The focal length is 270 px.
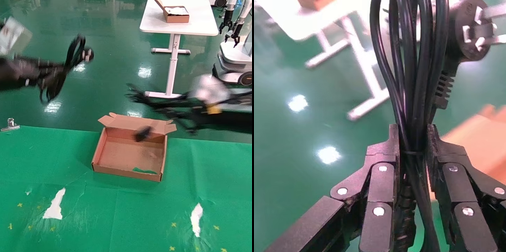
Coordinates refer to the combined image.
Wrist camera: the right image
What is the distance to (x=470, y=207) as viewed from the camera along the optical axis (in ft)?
0.307

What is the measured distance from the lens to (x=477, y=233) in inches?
3.25

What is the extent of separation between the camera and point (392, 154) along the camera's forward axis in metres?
0.132

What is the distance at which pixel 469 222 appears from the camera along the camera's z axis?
87 mm

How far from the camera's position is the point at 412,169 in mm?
154

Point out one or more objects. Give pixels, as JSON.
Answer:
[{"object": "cord", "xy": [413, 55]}]
